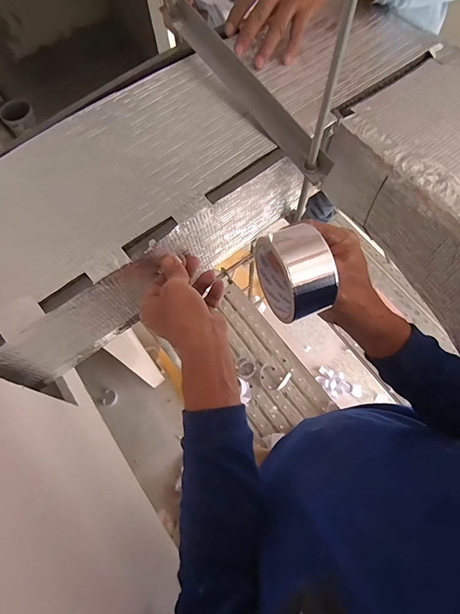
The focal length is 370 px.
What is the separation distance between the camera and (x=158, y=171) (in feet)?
1.49

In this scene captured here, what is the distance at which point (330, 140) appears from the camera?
1.578ft

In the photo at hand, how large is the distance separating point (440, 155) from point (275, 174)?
0.20m

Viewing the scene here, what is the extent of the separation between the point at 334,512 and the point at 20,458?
0.27 m

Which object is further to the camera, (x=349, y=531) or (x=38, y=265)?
(x=38, y=265)

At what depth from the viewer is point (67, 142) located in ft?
1.55

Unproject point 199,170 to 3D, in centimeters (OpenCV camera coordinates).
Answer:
(-3.7, -16.9, 45.2)

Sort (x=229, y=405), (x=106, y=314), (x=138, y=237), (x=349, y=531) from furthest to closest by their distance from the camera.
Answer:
1. (x=106, y=314)
2. (x=138, y=237)
3. (x=229, y=405)
4. (x=349, y=531)

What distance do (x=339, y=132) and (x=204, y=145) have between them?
179 mm

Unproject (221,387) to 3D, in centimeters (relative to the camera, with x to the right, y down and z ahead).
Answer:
(-0.9, 8.4, 38.8)

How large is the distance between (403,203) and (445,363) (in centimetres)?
20.1

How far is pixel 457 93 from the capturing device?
18.48 inches

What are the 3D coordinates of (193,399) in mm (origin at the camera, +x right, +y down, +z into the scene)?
(-37, 96, 382)

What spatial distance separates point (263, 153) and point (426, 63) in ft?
0.94

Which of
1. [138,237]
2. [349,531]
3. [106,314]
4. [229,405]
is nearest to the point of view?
[349,531]

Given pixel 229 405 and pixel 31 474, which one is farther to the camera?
pixel 229 405

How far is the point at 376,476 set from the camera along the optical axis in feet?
0.98

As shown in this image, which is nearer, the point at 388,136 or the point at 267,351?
the point at 388,136

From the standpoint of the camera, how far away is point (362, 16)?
0.54 meters

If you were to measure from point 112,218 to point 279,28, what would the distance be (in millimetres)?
345

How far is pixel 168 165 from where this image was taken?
456 mm

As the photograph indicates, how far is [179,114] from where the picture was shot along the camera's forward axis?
1.571 feet

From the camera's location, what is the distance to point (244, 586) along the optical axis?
11.12 inches
